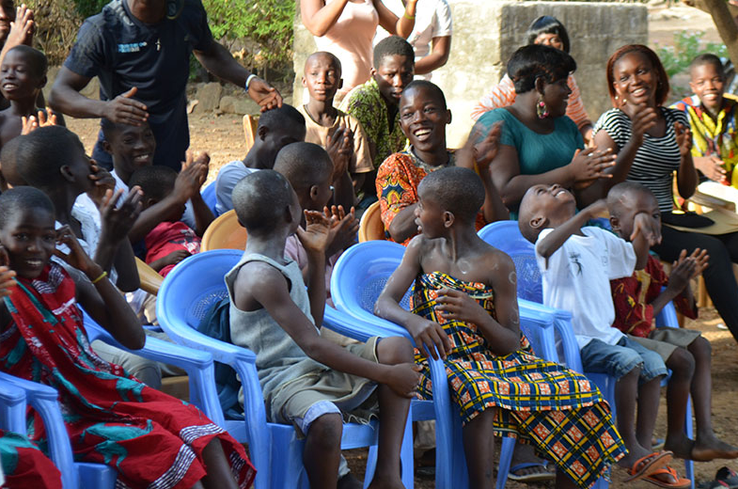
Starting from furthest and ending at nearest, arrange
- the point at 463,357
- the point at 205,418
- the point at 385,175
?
the point at 385,175
the point at 463,357
the point at 205,418

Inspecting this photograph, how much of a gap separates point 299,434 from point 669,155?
302 cm

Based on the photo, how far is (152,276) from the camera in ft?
14.8

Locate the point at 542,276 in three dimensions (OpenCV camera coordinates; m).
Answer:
(0.69, 0.12, 4.59)

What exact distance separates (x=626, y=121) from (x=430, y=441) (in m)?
1.90

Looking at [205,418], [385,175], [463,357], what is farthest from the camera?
[385,175]

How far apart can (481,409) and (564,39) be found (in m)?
3.54

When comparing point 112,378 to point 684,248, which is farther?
point 684,248

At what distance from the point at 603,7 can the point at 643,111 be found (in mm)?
4821

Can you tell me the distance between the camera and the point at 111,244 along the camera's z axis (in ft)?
12.2

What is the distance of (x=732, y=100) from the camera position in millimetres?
7103

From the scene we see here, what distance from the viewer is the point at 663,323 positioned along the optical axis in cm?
491

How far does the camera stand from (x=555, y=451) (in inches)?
150

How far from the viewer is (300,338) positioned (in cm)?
356

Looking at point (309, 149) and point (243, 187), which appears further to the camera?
point (309, 149)

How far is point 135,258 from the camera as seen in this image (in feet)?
13.8

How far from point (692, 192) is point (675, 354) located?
1751 mm

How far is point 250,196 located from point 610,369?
61.6 inches

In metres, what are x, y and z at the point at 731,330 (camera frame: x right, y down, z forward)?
(1.93, 0.46, 6.12)

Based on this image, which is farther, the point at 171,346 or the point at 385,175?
the point at 385,175

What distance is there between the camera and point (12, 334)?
325cm

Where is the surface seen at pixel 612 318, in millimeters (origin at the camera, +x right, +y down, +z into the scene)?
(953, 288, 4529)

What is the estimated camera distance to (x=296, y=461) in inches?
140
